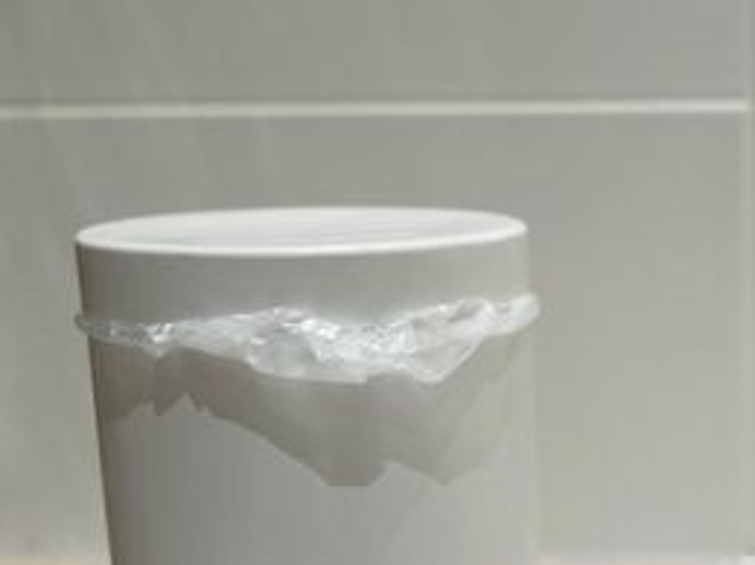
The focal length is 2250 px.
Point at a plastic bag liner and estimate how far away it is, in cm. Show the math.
Location: (333, 342)
Edge pixels: (88, 336), (531, 318)
Size in pixels = sqrt((531 - 88)**2 + (336 - 318)**2) = 443 px
Physical size ~ 16.9 cm
Depth = focal length * physical size / size in pixels = 2250 * 16.9 / 443 = 85.8 cm
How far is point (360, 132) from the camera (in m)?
1.224
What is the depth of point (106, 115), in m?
1.223
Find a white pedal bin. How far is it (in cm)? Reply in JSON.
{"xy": [322, 546], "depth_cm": 87.6}
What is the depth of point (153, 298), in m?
0.858
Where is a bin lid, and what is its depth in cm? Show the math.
Location: (298, 260)
Edge pixels: (83, 272), (526, 254)
Size in pixels = sqrt((526 - 83)**2 + (272 - 254)**2) = 443 px
Physical size ~ 17.0 cm
Depth = focal length * physical size / size in pixels = 2250 * 17.0 / 443 = 86.3 cm
